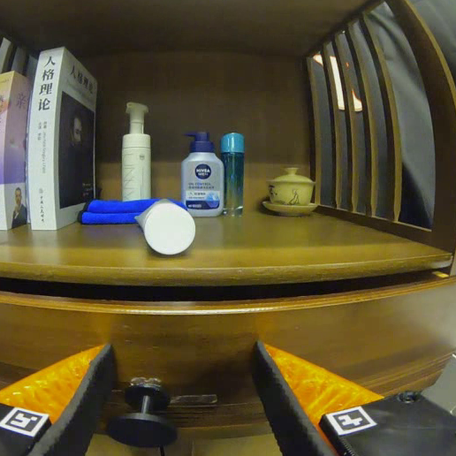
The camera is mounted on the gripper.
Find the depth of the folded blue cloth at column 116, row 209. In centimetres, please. Around 35.3 cm.
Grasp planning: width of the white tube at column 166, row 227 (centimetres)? Around 3.8 cm.
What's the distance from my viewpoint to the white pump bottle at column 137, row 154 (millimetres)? Around 399 mm.
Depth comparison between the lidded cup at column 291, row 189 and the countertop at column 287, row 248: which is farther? The lidded cup.
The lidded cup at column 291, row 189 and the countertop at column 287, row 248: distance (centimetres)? Around 21.3 cm.
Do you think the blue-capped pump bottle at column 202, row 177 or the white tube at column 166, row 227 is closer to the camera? The white tube.
